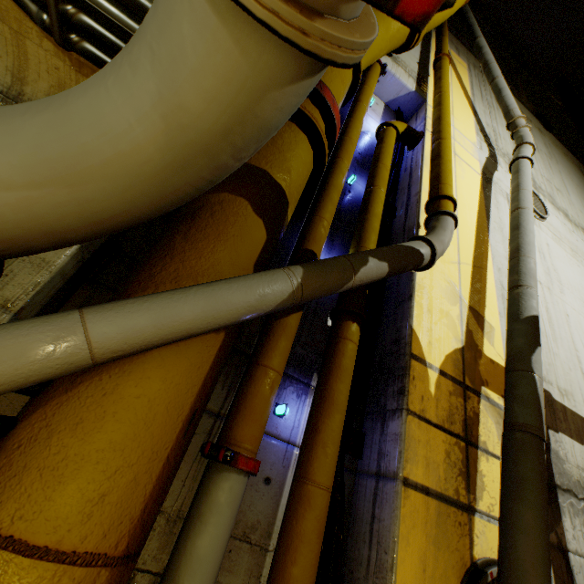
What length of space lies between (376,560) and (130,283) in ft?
7.27

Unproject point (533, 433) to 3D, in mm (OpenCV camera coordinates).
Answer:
(1710, 1005, 2068)

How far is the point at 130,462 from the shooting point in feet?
3.77

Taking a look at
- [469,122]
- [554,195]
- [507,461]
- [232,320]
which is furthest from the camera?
[554,195]

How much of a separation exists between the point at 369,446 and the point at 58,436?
2.06 m

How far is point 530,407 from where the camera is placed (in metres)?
2.18

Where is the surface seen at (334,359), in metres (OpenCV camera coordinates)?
(0.32, 0.50, 2.19)

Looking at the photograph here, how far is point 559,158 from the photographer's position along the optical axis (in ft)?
29.4

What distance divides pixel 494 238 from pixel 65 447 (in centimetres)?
512

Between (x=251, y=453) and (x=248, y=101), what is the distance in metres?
1.66

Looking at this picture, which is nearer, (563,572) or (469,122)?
(563,572)

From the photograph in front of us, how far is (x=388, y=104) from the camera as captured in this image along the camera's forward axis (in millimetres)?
5488

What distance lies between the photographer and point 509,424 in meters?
2.18

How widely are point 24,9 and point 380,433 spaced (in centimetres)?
317

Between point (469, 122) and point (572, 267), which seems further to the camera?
point (469, 122)

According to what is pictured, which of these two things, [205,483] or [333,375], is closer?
[205,483]

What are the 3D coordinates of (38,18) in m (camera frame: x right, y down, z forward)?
(-1.12, -1.21, 1.29)

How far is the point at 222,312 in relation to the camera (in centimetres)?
143

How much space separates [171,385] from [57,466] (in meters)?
0.45

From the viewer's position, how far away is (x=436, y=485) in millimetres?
2074

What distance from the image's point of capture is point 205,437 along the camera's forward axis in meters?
1.92

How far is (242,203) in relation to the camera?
6.30ft

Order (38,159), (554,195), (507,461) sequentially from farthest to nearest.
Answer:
(554,195), (507,461), (38,159)
